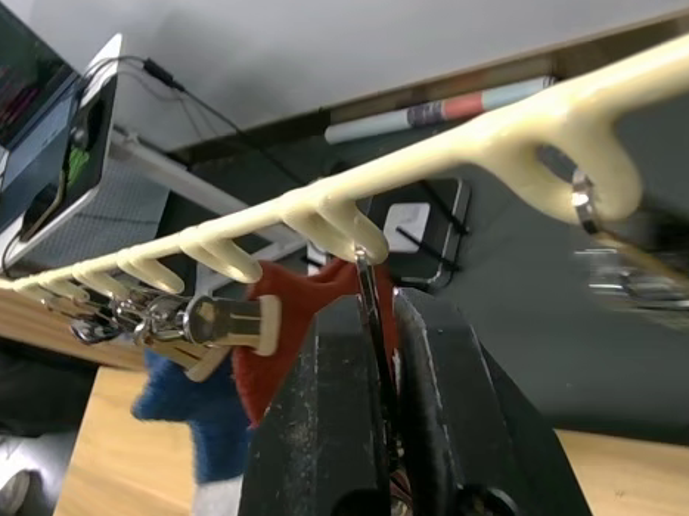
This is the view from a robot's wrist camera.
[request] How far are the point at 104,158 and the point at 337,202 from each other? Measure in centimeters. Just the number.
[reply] 96.0
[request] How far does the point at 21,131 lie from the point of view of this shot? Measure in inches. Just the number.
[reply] 52.1
